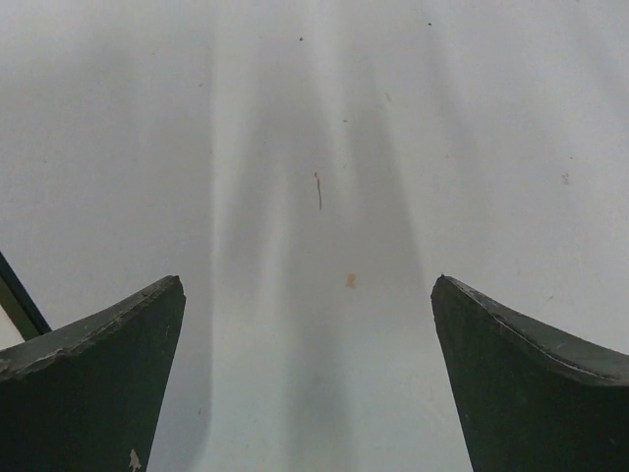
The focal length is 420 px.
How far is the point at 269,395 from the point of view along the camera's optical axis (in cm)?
19.7

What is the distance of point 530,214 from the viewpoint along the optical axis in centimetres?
22.7

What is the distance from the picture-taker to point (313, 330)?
0.209 m

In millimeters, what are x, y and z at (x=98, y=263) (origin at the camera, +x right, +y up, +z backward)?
(-123, -15, -238)

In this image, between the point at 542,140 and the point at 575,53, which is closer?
the point at 542,140

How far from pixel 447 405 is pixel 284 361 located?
0.253 feet

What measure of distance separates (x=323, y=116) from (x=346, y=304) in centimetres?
12.6

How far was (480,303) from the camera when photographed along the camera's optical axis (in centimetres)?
11.4

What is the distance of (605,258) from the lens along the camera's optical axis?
212mm

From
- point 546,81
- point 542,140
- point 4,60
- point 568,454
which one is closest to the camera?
point 568,454

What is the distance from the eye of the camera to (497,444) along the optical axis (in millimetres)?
97

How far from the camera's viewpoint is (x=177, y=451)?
0.621ft

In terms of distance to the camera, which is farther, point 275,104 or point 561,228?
point 275,104

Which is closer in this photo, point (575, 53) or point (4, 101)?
point (575, 53)

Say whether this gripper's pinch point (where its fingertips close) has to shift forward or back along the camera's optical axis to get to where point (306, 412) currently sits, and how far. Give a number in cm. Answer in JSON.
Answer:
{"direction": "forward", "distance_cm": 4.3}

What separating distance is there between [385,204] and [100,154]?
0.617 feet

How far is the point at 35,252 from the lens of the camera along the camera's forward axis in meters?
0.245

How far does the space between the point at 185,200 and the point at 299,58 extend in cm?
13.3

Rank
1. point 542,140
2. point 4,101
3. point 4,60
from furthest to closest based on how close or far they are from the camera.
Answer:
point 4,60 → point 4,101 → point 542,140

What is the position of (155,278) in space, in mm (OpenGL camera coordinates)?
(-87, -23, -230)

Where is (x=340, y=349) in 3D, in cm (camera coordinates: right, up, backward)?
(1.3, -5.5, -20.4)

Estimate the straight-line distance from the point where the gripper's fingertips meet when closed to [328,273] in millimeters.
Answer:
73

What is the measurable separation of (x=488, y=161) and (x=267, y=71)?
161 millimetres

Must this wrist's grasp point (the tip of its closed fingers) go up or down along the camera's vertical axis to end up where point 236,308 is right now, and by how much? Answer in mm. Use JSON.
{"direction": "down", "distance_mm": 19}

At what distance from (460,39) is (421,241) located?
6.37 inches

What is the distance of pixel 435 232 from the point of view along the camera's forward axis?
22.7 cm

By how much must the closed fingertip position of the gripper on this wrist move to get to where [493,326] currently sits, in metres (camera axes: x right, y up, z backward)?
(0.045, -0.004, 0.049)
